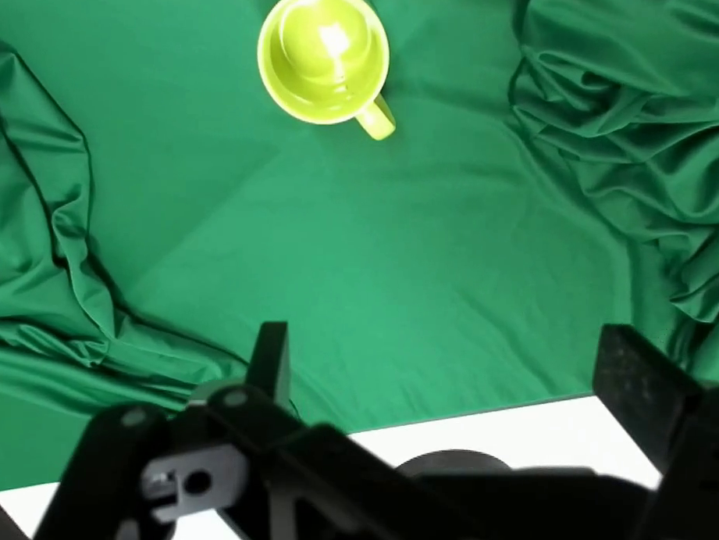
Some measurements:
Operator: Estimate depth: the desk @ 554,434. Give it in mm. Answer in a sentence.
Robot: The estimated depth of the desk @ 554,434 from the camera is 720 mm.
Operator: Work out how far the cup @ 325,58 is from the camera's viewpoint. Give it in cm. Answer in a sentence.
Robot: The camera is separated from the cup @ 325,58 by 46.4 cm.
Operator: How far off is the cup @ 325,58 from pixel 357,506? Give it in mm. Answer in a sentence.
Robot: Measured in 3D, the distance from pixel 357,506 to the cup @ 325,58 is 436 mm.
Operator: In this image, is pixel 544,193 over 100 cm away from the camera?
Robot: No
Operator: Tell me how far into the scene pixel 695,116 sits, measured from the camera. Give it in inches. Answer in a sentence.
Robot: Pixel 695,116 is at a depth of 17.9 in.
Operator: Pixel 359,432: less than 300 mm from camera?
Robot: No
